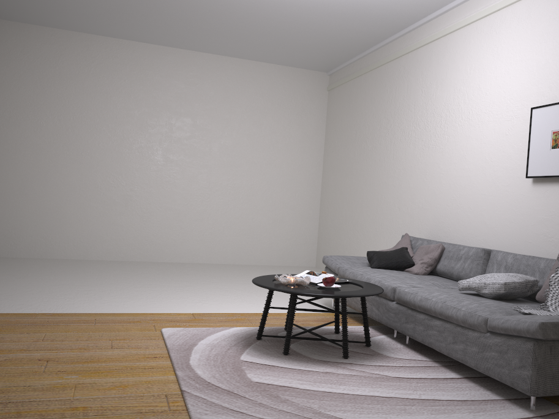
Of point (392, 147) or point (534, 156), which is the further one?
point (392, 147)

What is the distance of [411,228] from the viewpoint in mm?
6102

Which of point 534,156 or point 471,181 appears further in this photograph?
point 471,181

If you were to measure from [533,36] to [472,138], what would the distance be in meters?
1.07

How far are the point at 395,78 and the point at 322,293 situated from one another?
4.08 meters

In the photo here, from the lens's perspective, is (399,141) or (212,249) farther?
(212,249)

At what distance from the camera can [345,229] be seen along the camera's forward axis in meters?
7.89

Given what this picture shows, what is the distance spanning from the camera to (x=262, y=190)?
8679 millimetres

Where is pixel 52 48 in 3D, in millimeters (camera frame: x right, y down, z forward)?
(-3157, -2239, 7761)

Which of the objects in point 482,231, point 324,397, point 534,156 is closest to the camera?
point 324,397

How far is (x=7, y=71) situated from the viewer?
7612mm

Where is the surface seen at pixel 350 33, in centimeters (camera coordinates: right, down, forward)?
(90, -223, 681)

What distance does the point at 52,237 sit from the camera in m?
7.84

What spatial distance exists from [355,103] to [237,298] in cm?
367

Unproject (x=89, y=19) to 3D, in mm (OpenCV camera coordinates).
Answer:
(-2470, -2472, 7214)

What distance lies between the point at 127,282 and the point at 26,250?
7.89 ft

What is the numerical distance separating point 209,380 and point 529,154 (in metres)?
3.06

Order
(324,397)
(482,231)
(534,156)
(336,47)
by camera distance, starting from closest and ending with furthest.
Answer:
1. (324,397)
2. (534,156)
3. (482,231)
4. (336,47)

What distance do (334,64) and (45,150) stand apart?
438 cm

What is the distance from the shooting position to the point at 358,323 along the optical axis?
4.69 metres

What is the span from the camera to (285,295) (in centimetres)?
598

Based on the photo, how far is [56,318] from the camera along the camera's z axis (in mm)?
4229

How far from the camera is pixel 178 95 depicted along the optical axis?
325 inches
